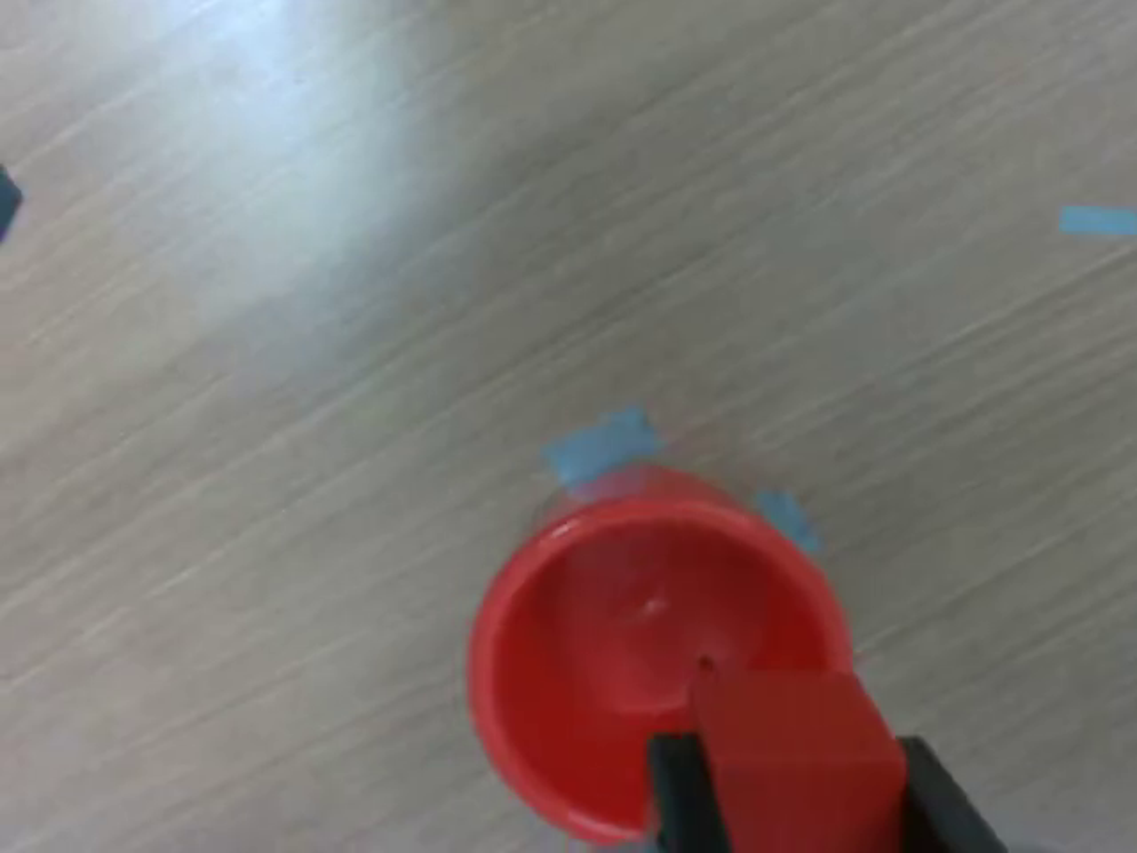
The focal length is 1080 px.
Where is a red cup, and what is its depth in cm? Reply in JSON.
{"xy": [652, 578], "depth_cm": 33.6}
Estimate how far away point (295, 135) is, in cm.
31.8
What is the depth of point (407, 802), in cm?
35.8
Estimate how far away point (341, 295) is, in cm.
32.7
